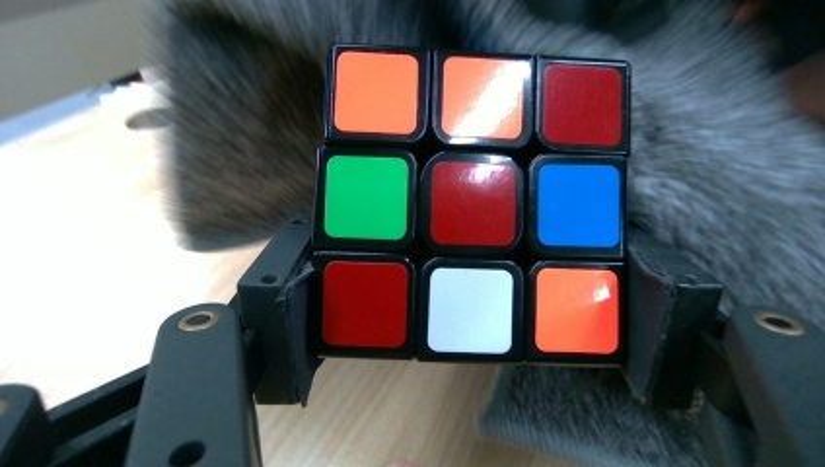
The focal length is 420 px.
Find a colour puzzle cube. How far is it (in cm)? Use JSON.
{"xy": [467, 216], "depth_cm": 8.4}
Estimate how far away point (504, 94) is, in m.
0.084
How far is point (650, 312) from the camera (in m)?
0.075
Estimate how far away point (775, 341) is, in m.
0.061
